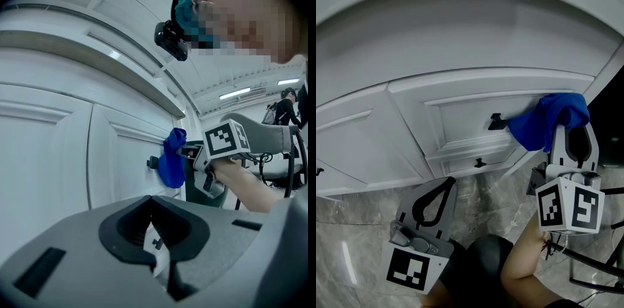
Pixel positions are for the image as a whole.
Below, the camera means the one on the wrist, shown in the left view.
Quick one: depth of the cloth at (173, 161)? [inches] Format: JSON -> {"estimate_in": 10.3}
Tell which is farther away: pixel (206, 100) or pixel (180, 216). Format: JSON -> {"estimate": "pixel (206, 100)"}
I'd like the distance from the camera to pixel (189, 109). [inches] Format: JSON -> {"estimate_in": 126.5}
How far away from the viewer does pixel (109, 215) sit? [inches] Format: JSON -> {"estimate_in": 2.4}
